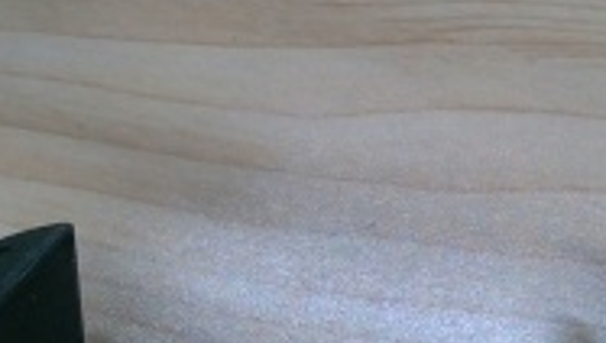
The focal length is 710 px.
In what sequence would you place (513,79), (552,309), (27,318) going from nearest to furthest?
(27,318) < (552,309) < (513,79)

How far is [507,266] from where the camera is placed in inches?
3.66

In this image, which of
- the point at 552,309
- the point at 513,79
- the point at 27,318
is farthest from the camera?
the point at 513,79

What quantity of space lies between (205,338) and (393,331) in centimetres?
2.3

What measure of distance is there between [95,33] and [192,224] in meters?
0.039

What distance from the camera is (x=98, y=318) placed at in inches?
3.43

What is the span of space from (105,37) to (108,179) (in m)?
0.027

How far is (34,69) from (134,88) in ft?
0.054

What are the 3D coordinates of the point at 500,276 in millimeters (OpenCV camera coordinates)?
(26, 14, 92)

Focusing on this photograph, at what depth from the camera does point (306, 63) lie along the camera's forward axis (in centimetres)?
11.1

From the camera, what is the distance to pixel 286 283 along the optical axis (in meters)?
0.091

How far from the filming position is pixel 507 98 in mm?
108

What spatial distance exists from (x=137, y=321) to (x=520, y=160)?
0.190 feet

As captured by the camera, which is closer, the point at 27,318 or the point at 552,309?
the point at 27,318

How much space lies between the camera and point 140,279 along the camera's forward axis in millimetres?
90

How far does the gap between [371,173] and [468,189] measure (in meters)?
0.014

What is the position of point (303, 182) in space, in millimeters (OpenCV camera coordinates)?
(0, 2, 99)

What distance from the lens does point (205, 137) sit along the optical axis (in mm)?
102

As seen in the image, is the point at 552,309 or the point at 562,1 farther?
the point at 562,1

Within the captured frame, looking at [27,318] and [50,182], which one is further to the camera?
[50,182]

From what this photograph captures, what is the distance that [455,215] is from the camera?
0.318 feet

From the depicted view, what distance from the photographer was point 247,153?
3.99 inches

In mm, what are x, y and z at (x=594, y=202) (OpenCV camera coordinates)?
(41, 4, 99)
